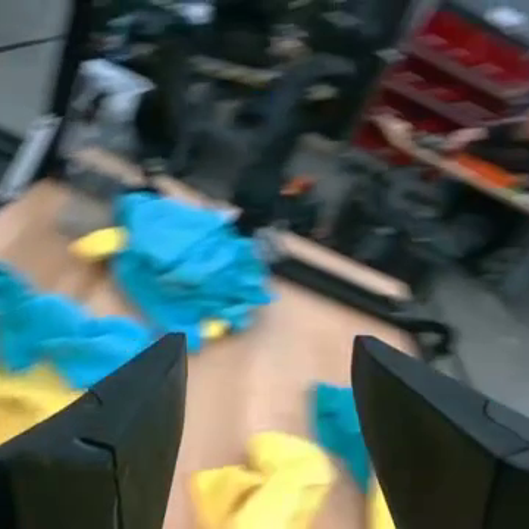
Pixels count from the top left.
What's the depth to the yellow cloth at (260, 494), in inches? 17.8 inches
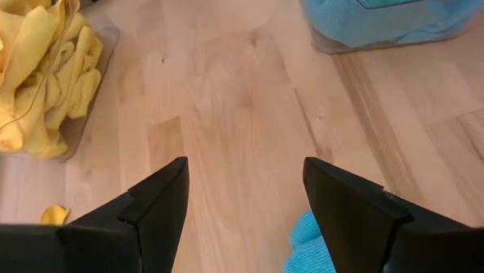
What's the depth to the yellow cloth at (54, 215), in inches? 13.7 inches
